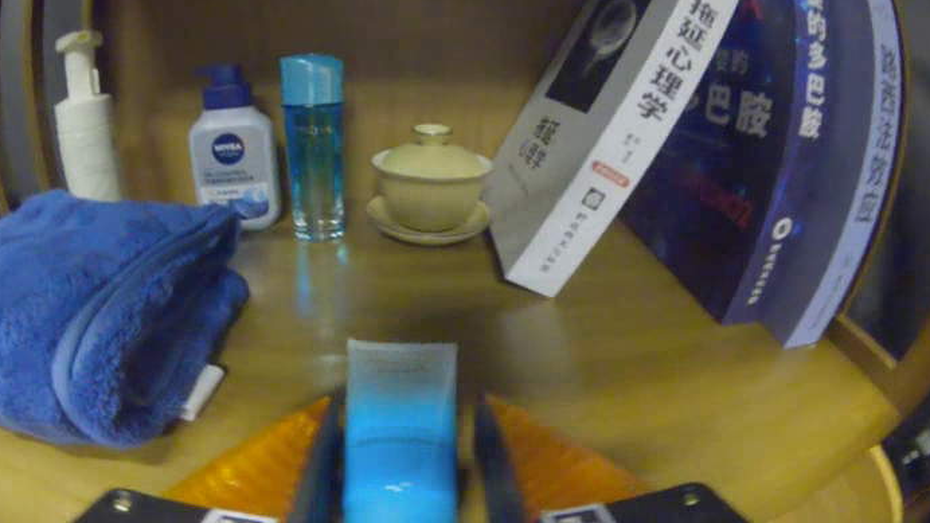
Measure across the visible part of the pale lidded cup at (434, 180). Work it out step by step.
Physical size ~ 7.0 cm
Edges: (376, 174), (484, 186)
Size in pixels = sqrt((484 - 376)**2 + (186 - 174)**2) = 109 px
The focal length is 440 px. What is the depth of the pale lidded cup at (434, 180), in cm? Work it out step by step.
Distance from the camera = focal length * physical size / size in pixels = 440 * 7.0 / 109 = 28.3 cm
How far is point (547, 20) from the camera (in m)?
0.319
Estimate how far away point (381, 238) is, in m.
0.307
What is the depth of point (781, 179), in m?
0.159
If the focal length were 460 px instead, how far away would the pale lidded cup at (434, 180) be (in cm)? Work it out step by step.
Distance from the camera = focal length * physical size / size in pixels = 460 * 7.0 / 109 = 29.5 cm
